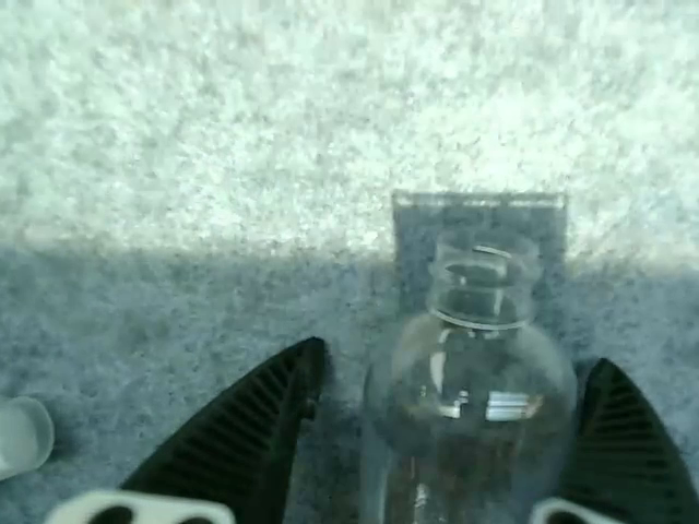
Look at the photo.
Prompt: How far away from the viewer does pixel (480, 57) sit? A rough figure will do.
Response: Somewhere near 0.09 metres.

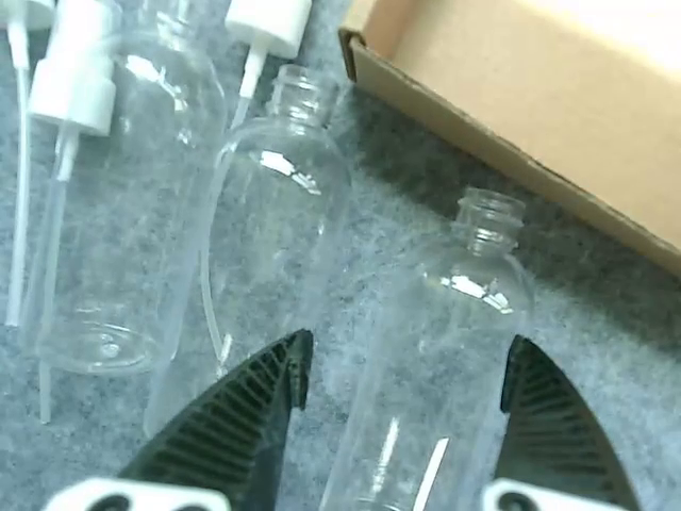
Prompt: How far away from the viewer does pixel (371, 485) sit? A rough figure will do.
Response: Somewhere near 0.17 metres.

